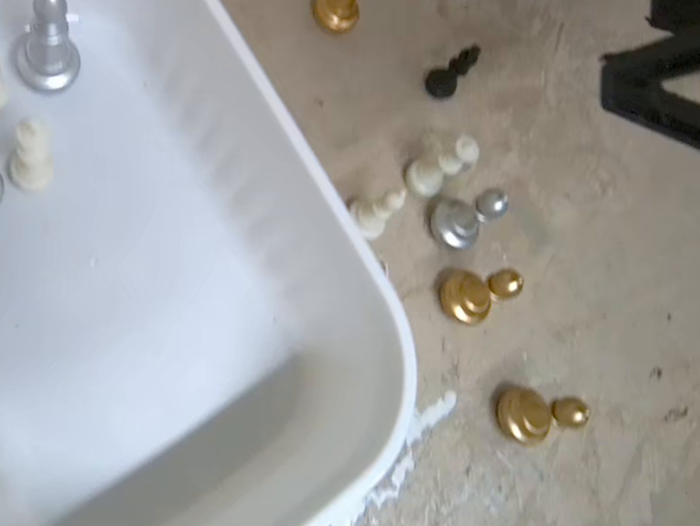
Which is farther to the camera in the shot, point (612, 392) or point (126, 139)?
point (612, 392)

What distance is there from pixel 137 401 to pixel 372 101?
19.7cm

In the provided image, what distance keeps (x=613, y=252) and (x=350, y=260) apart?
0.205 meters

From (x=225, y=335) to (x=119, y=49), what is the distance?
14.0 cm

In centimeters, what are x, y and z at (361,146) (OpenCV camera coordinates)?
(0.3, -5.8, 33.7)

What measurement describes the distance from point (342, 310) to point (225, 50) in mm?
110

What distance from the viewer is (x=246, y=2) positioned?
328 millimetres

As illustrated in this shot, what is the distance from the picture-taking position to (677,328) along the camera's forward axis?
0.402m

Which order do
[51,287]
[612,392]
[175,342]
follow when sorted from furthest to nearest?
[612,392]
[175,342]
[51,287]

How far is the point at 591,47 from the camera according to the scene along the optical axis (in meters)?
0.437

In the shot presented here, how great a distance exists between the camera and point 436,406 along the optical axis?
0.317 m

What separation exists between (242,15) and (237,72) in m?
0.097

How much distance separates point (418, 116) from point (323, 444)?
0.185 meters

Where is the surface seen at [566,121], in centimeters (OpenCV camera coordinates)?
(11.9, -7.8, 40.9)

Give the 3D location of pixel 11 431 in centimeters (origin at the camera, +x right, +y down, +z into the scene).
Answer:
(-13.3, 6.3, 21.9)

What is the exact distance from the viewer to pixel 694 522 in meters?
0.371

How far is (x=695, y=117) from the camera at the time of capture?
20.4 cm

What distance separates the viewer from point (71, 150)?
0.847 ft

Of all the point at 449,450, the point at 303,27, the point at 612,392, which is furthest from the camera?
the point at 612,392

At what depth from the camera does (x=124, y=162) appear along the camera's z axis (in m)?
0.269

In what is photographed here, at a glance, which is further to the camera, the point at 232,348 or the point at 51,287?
the point at 232,348

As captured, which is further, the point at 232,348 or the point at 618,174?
the point at 618,174

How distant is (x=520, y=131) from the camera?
0.391m
